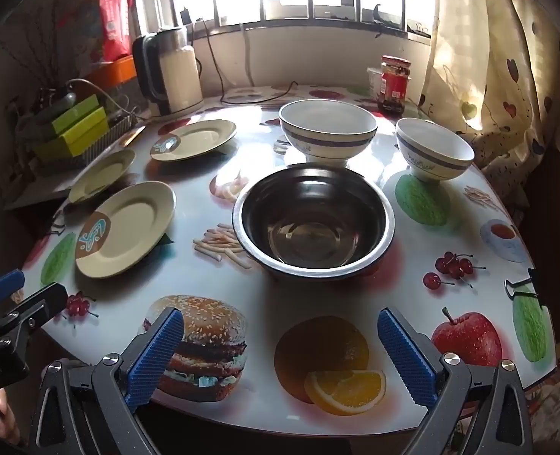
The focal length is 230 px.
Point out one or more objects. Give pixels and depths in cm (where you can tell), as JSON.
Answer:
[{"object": "large white bowl", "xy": [327, 130]}, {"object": "small white bowl", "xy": [433, 147]}, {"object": "steel bowl", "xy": [314, 221], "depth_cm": 21.8}, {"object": "red-lidded jar", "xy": [395, 83], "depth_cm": 38.4}]

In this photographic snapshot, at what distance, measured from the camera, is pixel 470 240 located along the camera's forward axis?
19.4 cm

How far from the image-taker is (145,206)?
25.6 cm

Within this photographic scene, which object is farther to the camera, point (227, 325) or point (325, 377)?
point (227, 325)

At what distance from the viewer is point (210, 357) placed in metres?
0.14

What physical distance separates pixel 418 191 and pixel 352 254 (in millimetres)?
142

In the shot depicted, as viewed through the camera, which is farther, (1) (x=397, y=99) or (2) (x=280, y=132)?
(1) (x=397, y=99)

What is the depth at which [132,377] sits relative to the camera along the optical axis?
2.12 inches

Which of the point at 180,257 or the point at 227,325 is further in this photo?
the point at 180,257

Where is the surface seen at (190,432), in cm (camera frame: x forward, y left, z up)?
(10.4, 6.2, -13.8)

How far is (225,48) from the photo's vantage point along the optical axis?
55.3 centimetres

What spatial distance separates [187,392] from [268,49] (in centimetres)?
78.2

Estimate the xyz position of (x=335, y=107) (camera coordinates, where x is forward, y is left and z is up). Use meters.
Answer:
(0.269, -0.072, 0.156)

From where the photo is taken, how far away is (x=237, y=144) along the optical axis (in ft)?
1.14

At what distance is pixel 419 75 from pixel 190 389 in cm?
87.6

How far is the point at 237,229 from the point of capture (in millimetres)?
170

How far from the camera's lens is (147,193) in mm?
265

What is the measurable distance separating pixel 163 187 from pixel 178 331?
0.703 feet
